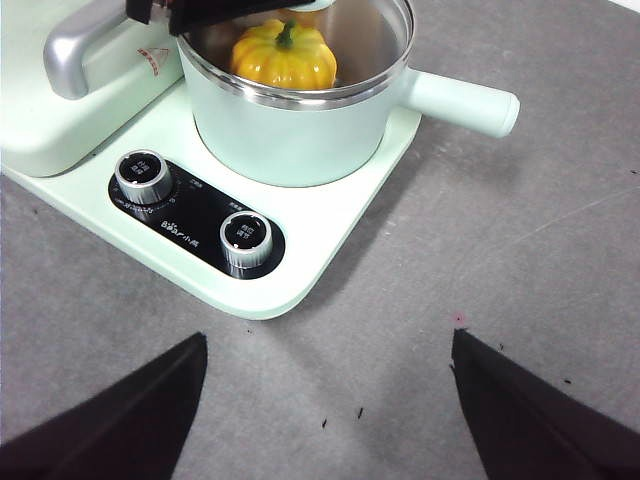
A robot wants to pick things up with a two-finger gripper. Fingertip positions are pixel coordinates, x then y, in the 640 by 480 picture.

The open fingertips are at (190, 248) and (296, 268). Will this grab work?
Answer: Yes

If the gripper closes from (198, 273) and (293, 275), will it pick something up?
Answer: No

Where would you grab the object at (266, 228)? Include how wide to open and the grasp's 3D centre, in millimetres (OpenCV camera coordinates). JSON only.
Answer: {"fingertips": [[205, 246], [287, 241]], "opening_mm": 54, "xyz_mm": [-54, 4, 302]}

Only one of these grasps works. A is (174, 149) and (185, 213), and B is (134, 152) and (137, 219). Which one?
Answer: B

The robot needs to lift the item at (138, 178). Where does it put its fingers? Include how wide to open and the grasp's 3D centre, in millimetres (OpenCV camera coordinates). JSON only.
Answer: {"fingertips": [[105, 155], [194, 207]], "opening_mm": 78, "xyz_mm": [-125, -40, 317]}

